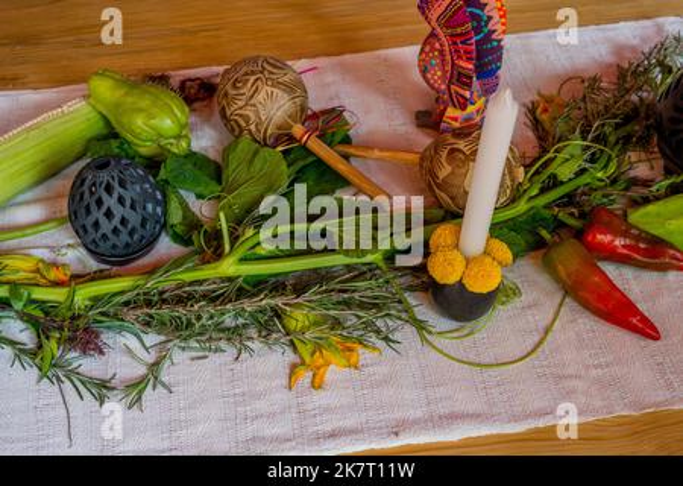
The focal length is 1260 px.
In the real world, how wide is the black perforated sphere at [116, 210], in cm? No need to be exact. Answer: about 9 centimeters
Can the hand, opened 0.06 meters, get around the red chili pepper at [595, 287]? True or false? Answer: true
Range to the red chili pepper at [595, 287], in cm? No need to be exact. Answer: about 115 centimeters
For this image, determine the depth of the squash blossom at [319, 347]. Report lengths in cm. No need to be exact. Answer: about 113 centimeters
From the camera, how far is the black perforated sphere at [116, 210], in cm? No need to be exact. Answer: about 115 centimeters
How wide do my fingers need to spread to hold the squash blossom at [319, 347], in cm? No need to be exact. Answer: about 6 centimeters
